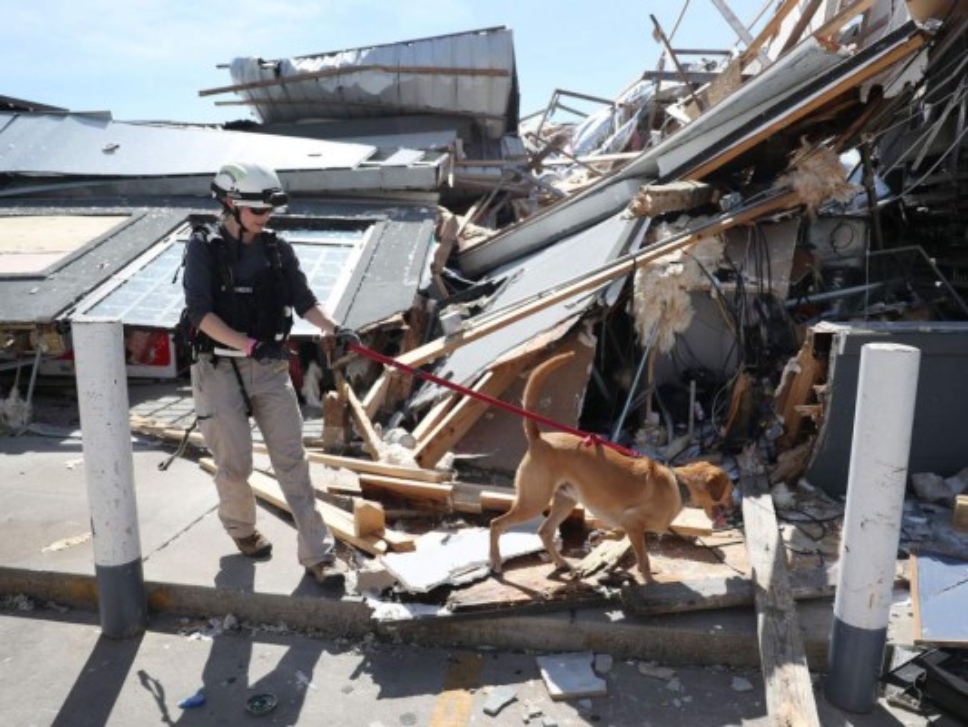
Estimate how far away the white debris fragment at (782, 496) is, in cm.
505.9
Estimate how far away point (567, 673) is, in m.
3.443
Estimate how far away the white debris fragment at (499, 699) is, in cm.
330.7
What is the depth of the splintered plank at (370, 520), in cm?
424.6
